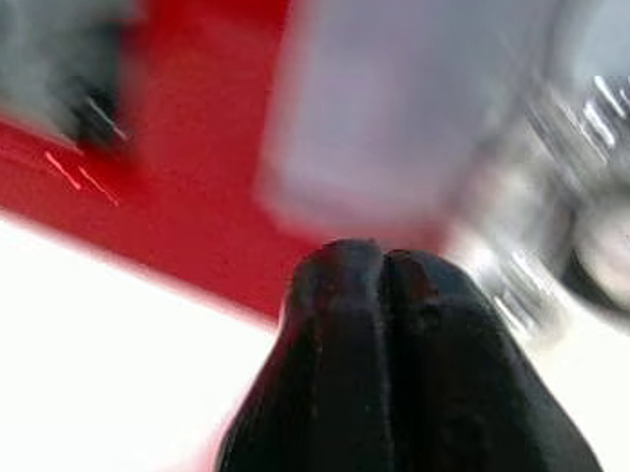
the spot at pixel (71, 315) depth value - 28.3 cm
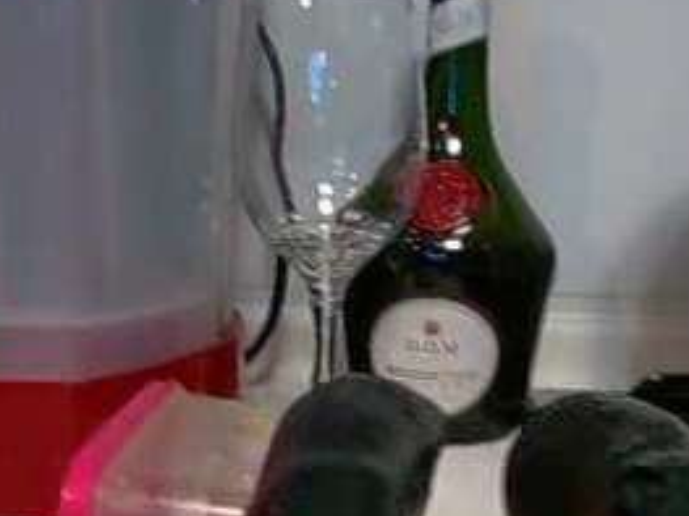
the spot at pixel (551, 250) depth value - 46.9 cm
